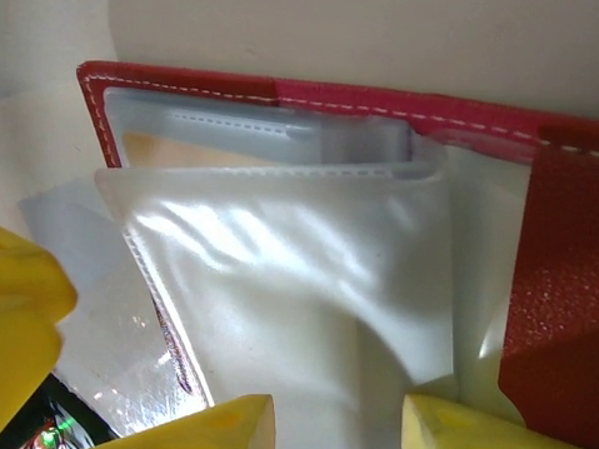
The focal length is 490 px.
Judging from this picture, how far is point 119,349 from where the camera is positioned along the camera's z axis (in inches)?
8.30

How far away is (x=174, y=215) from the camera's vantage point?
9.7cm

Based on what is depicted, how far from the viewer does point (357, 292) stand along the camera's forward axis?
0.080 meters

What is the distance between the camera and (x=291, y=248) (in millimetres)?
83

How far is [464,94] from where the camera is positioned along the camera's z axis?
0.061 metres

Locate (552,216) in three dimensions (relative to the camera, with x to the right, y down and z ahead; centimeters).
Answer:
(3.1, -0.1, 5.7)

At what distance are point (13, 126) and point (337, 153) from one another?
0.479ft

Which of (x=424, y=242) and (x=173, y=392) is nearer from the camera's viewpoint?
(x=424, y=242)

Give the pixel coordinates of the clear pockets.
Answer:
[312, 268]

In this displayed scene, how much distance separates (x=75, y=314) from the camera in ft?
0.766

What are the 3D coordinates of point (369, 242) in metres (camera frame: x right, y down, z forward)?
(0.011, 0.003, 0.073)

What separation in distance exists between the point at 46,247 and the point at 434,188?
19.5 centimetres

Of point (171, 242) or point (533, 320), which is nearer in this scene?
point (533, 320)

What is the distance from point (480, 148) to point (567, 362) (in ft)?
0.101

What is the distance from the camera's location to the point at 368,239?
7.3 centimetres

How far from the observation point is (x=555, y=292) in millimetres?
59

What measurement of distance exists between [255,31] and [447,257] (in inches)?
1.85

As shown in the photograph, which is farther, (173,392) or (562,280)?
(173,392)
